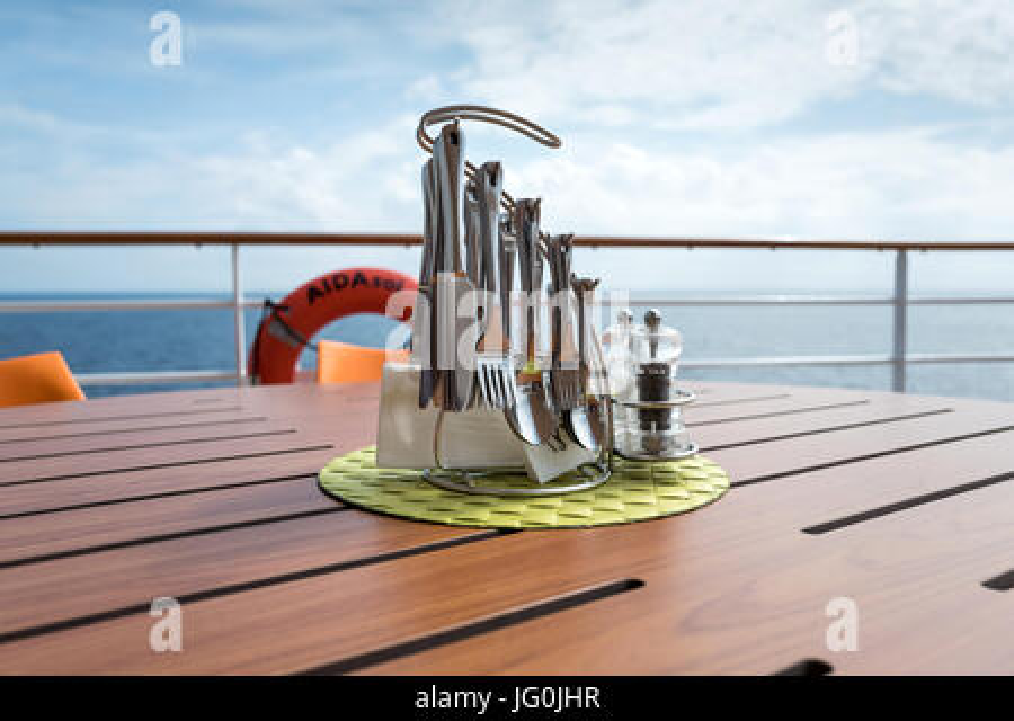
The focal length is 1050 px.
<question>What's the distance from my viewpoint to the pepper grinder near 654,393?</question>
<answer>Approximately 1011 millimetres.</answer>
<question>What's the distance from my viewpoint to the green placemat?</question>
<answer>Approximately 870 millimetres.</answer>
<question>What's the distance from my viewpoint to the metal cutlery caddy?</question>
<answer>Approximately 886 millimetres.</answer>
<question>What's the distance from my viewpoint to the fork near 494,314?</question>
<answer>Approximately 878 millimetres.</answer>
